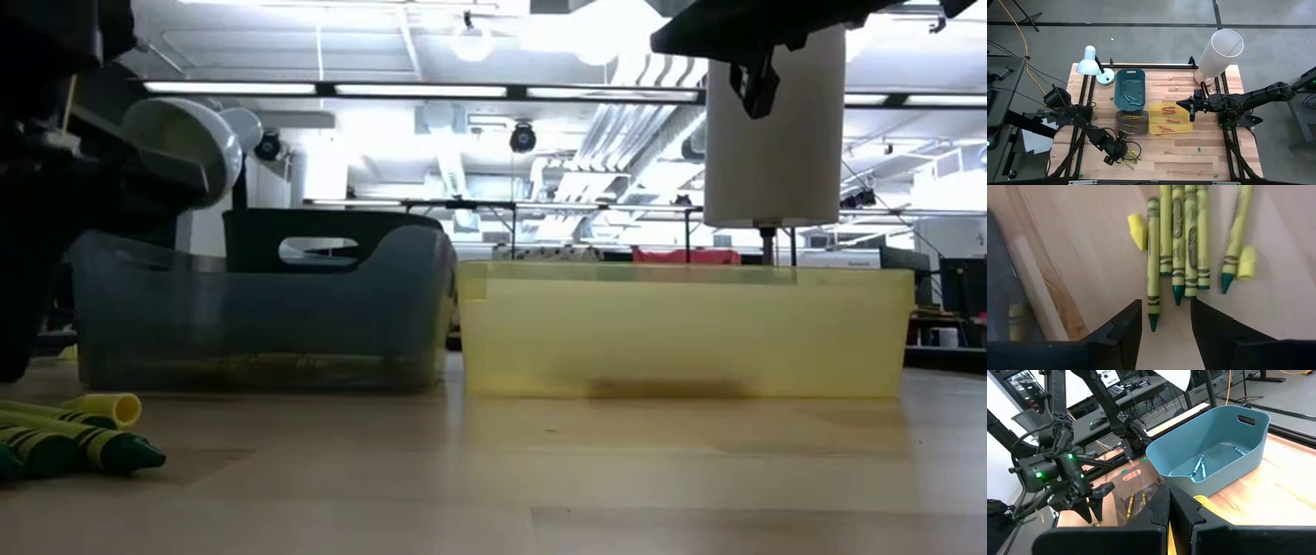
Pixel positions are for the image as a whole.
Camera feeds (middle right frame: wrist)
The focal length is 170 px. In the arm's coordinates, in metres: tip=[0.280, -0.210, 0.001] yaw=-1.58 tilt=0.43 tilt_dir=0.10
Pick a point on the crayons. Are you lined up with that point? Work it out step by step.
Crayons: at (1185, 241)
Going straight down, the gripper lands at: (1167, 306)
Gap right in the picture ≈ 0.013 m
Gap up in the picture ≈ 0.045 m
Picture right, in the arm's axes = (cos(yaw), sin(yaw)) = (cos(-1.58), sin(-1.58)) = (-0.009, -1.000)
Picture up, in the arm's axes = (-sin(yaw), cos(yaw)) = (1.000, -0.009)
Move = gap right · picture right + gap up · picture up = 0.013 · (-0.009, -1.000) + 0.045 · (1.000, -0.009) = (0.045, -0.013) m
Target = tip + move = (0.280, -0.210) + (0.045, -0.013) = (0.325, -0.223) m
Length of the move = √(0.045² + (-0.013)²) = 0.047 m
Lined up (within 0.02 m)? 0.047 ≥ 0.02, so no
